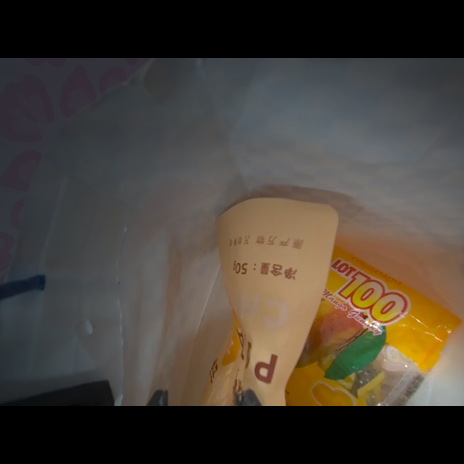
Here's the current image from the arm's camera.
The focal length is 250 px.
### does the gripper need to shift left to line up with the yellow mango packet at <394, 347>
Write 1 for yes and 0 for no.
0

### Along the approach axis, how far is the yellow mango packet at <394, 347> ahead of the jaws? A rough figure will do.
10 cm

